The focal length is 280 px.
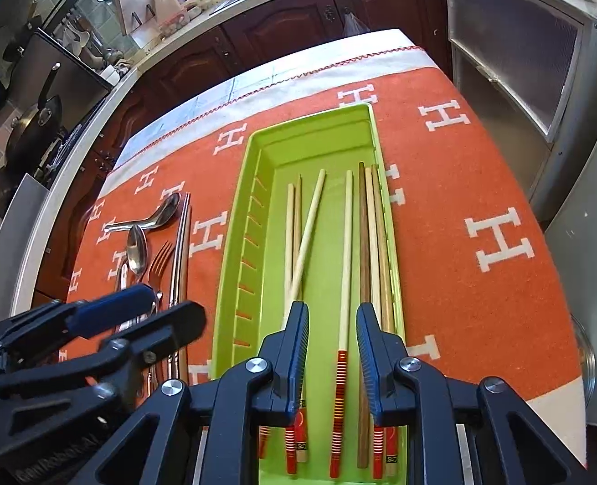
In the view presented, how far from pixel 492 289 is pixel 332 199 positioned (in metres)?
0.149

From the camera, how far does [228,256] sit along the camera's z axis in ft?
0.650

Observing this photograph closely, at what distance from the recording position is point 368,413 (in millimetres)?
150

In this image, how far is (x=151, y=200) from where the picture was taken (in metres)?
0.372

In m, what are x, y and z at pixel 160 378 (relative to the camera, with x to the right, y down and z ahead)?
(-0.138, 0.130, 0.225)

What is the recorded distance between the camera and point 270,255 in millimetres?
237

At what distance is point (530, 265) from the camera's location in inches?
5.85

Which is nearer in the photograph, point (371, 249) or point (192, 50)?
point (371, 249)

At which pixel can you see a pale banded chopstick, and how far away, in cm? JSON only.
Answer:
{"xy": [345, 259], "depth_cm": 20.5}

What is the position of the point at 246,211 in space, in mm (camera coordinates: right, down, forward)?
(-44, -25, 229)

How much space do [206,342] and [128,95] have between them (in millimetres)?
925

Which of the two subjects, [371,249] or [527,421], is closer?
[527,421]

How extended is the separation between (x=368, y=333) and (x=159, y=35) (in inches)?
57.16

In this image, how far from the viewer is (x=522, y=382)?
118mm

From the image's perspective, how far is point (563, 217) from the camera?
1.472ft

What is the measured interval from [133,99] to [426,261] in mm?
1025

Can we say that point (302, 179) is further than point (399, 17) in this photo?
No

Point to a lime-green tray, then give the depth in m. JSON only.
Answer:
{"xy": [310, 125], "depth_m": 0.245}

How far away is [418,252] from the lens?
19.0 cm

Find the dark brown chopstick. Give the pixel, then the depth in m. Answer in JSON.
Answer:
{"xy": [363, 245], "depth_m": 0.202}
